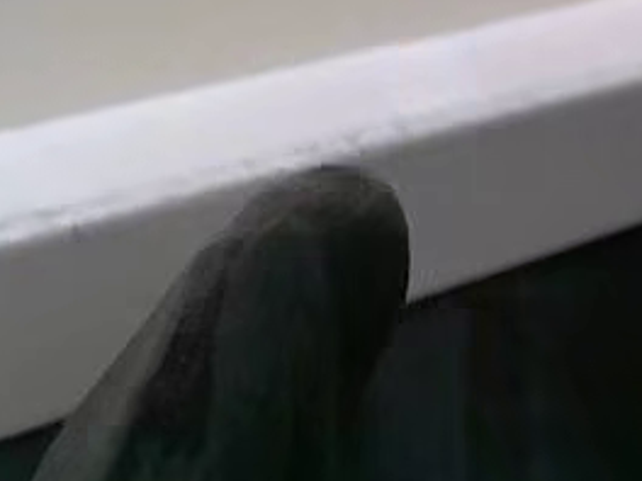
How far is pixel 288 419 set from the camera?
7.1 centimetres

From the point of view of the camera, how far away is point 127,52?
0.429 feet

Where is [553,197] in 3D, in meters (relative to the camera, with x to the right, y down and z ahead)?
(0.027, -0.005, 0.110)

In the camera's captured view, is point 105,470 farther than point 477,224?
No

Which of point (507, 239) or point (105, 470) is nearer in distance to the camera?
point (105, 470)

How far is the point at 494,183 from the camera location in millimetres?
103

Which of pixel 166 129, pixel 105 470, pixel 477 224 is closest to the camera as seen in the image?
pixel 105 470

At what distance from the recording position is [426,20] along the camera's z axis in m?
0.144

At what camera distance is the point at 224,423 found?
67 millimetres

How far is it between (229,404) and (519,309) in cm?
7.1

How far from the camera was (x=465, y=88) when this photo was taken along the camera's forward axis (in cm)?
14.2

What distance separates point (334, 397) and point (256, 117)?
0.204ft

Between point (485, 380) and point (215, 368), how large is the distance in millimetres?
62

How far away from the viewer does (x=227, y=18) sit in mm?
132

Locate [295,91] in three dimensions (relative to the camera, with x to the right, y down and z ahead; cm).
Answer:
(-0.3, -2.1, 14.0)

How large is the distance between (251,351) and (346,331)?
0.016 m

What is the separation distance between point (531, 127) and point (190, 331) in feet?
0.135

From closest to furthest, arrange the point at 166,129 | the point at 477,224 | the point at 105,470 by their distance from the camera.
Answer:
1. the point at 105,470
2. the point at 477,224
3. the point at 166,129

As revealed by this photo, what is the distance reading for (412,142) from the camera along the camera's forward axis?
8.8 centimetres

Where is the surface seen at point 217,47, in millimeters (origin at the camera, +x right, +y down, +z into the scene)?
(-14, -26, 135)

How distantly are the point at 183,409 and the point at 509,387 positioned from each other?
66mm

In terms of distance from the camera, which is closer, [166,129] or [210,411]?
[210,411]

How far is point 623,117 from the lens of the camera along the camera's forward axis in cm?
10.2
